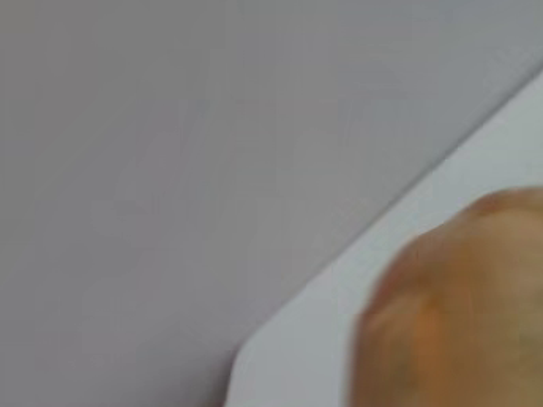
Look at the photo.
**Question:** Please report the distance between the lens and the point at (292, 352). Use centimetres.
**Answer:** approximately 44 cm

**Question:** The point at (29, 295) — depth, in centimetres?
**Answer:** approximately 34 cm

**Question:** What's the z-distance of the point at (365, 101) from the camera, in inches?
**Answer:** approximately 19 in

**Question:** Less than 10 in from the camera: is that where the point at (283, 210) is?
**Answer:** no

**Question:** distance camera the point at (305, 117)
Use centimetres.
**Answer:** approximately 44 cm

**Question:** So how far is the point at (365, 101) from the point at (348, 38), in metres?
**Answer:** approximately 0.04 m

